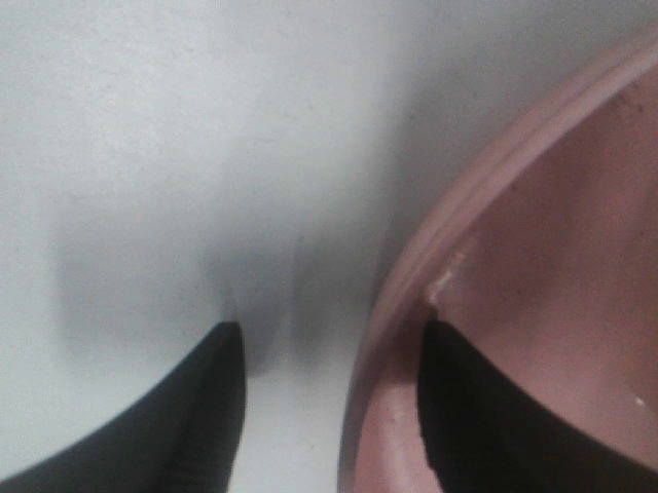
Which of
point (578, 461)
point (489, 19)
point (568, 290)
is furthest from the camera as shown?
point (568, 290)

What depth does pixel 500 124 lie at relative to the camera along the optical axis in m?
0.112

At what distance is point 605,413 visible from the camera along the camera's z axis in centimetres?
14.2

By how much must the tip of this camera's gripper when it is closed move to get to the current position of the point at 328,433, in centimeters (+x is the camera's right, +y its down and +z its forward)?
(-0.1, 2.3, 1.6)

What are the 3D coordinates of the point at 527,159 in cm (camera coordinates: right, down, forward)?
(4.3, -1.5, 11.3)

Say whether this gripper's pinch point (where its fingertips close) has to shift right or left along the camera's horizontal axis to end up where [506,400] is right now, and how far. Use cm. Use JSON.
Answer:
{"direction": "right", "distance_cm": 2.9}

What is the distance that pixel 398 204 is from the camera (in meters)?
0.116

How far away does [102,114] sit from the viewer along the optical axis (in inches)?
4.07

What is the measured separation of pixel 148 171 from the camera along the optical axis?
0.108 m

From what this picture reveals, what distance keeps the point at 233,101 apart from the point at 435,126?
4.3cm

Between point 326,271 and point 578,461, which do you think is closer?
point 578,461

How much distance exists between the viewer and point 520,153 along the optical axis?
11.3cm

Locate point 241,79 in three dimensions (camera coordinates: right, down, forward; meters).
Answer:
(-0.018, -0.030, 0.104)

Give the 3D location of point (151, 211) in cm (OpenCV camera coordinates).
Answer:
(-3.8, -0.3, 11.1)

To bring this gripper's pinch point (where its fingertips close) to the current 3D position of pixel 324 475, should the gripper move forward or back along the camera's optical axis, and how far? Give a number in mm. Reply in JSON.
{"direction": "forward", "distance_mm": 20}

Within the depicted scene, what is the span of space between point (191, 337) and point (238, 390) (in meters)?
0.018

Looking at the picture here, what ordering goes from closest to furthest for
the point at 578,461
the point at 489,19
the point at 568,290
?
the point at 578,461 → the point at 489,19 → the point at 568,290

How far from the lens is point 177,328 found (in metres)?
0.121

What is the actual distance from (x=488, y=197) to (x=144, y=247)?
3.04 inches

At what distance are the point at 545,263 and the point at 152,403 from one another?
90 mm

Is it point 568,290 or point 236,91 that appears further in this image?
point 568,290

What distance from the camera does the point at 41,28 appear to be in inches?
3.82

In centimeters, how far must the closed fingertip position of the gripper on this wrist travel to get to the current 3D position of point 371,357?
1.0

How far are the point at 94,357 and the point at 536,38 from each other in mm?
121

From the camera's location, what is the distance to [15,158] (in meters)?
0.105

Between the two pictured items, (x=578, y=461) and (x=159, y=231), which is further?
(x=159, y=231)

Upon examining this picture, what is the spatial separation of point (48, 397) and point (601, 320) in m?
0.136
